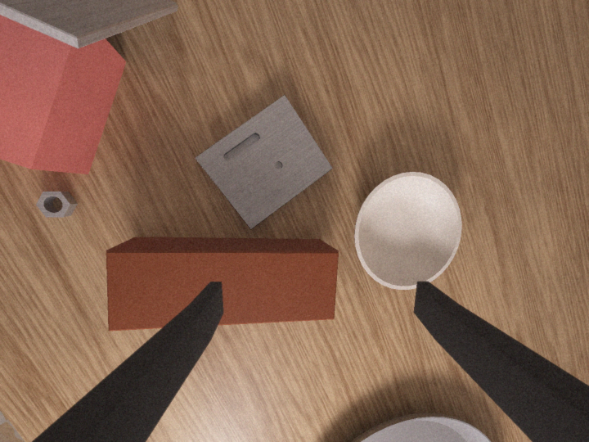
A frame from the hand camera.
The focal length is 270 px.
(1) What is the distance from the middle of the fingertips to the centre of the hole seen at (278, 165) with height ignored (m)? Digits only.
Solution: 0.059
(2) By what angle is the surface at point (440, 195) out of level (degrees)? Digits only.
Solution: 63
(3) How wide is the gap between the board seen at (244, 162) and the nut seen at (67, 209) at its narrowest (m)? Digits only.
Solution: 0.082
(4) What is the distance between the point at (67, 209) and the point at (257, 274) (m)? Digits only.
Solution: 0.127
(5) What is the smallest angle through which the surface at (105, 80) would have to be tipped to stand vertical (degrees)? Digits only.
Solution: 0
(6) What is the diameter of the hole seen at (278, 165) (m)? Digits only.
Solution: 0.005
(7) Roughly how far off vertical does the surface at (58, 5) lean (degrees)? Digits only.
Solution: 41
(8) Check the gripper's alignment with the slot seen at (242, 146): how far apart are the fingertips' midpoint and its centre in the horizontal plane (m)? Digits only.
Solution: 0.076
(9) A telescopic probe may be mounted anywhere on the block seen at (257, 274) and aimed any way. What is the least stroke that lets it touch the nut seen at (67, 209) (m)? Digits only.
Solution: 0.040
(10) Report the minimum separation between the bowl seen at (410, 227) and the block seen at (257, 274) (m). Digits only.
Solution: 0.020
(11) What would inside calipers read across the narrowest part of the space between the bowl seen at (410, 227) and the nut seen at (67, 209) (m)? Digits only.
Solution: 0.188
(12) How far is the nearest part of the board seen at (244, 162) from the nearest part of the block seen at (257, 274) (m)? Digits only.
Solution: 0.008
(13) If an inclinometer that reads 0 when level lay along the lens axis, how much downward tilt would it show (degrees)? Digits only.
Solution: 77
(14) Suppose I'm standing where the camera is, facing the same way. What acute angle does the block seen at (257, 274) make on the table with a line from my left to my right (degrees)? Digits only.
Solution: 3
